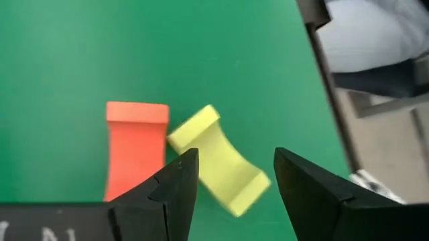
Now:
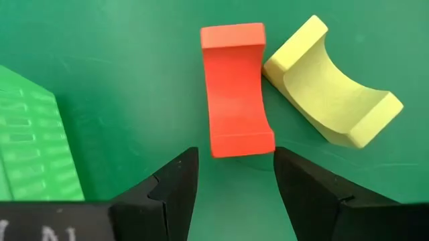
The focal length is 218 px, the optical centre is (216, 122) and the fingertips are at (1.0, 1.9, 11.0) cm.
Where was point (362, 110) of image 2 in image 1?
[242, 183]
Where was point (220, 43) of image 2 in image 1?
[126, 118]
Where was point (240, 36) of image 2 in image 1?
[144, 114]
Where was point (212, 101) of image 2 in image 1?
[113, 168]
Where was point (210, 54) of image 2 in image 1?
[116, 126]
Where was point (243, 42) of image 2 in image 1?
[146, 120]
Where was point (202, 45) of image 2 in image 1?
[108, 117]
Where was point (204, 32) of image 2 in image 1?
[110, 105]
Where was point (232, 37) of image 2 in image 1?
[136, 114]
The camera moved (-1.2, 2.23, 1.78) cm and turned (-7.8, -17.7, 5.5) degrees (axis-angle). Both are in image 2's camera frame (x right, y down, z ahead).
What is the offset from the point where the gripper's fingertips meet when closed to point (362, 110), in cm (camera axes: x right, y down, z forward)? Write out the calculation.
Match in image 1: (242, 183)
Lens distortion: small
Without the rotation = (242, 183) rotated by (7.8, 17.7, -5.5) degrees = (318, 150)
Disparity in x = 318 − 362 = -44 px
Pixels from centre = 318 − 216 = 102 px
Depth = (focal length × move right − pixels from centre × move ahead) / disparity = (218 × (-1.2) − 102 × 1.78) / (-44) = (-261.6 − 181.56) / (-44) = -443.16 / (-44) = 10.1 cm
Right of the camera = (x − centre x) × depth / focal length = (362 − 216) × 10.1 / 218 = 6.8 cm
Down from the camera = (y − centre y) × depth / focal length = (110 − 122) × 10.1 / 218 = -0.6 cm
Offset = (right, down, depth) − fingertips = (6.8, -0.6, 10.1) − (1.0, 1.9, 11.0) = (5.8, -2.5, -0.9) cm
If I closed now, would that point be between the fingertips? no
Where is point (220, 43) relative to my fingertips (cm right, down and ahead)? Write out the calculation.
Match in image 1: (126, 118)
Lens distortion: small
Without the rotation = (126, 118) rotated by (7.8, 17.7, -5.5) degrees = (196, 94)
Disparity in y = 94 − 43 = 51 px
Pixels from centre = 94 − 122 = -28 px
Depth = (focal length × move down − pixels from centre × move ahead) / disparity = (218 × 2.23 − (-28) × 1.78) / 51 = (486.14 − (-49.84)) / 51 = 535.98 / 51 = 10.5 cm
Right of the camera = (x − centre x) × depth / focal length = (220 − 216) × 10.5 / 218 = 0.2 cm
Down from the camera = (y − centre y) × depth / focal length = (43 − 122) × 10.5 / 218 = -3.8 cm
Offset = (right, down, depth) − fingertips = (0.2, -3.8, 10.5) − (1.0, 1.9, 11.0) = (-0.8, -5.7, -0.5) cm
If I closed now, would that point be between the fingertips? no
